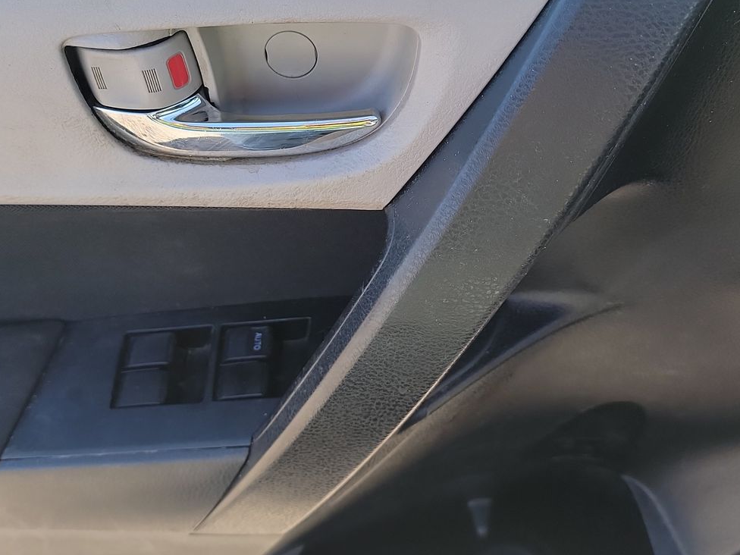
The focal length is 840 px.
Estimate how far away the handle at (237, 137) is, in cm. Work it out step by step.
Edges: (99, 121), (383, 121)
Physical size ≈ 12.9 cm
Size in the image = 383 − 99 = 284 px
Depth = focal length × physical size ÷ size in the image = 840 × 12.9 ÷ 284 = 38.2 cm
